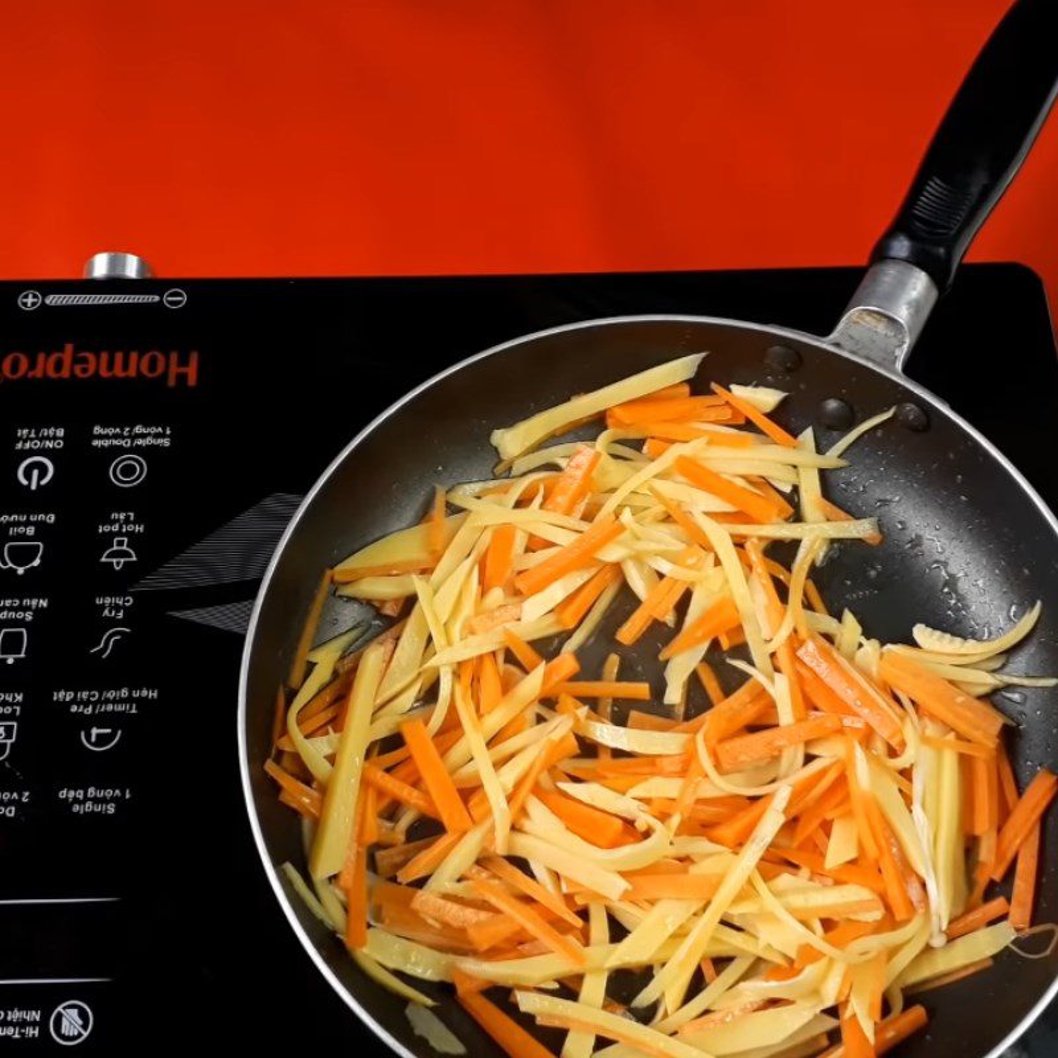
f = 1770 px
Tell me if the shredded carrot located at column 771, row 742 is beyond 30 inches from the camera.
no
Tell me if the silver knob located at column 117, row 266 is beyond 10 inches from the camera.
yes
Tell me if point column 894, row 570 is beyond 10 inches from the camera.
yes
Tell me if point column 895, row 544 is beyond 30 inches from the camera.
no
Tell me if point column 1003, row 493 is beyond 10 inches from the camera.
yes
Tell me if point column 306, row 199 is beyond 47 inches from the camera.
no
